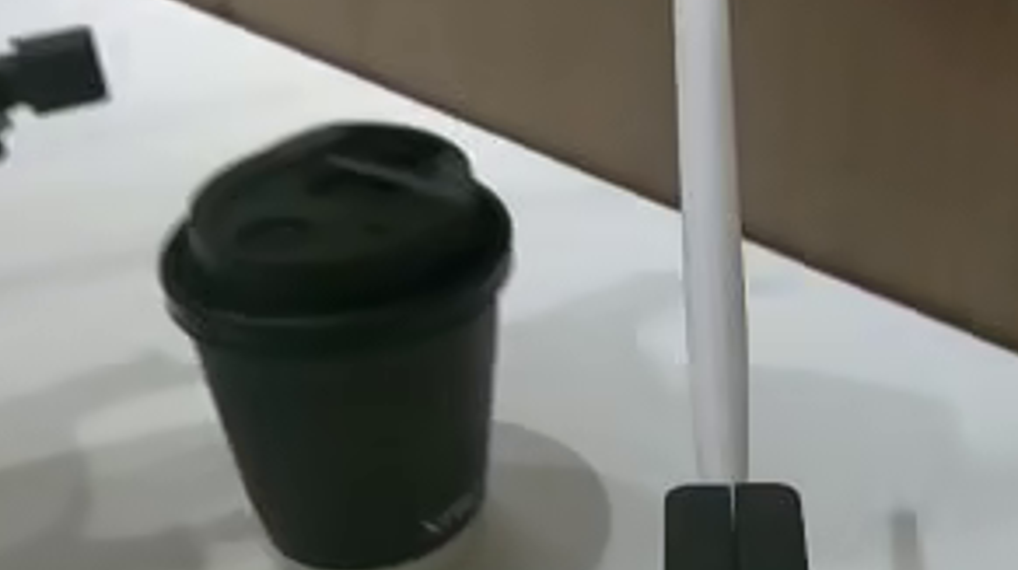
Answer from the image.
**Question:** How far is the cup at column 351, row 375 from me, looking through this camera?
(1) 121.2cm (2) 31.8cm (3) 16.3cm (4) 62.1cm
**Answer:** (2)

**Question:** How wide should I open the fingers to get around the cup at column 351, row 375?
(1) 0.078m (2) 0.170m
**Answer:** (1)

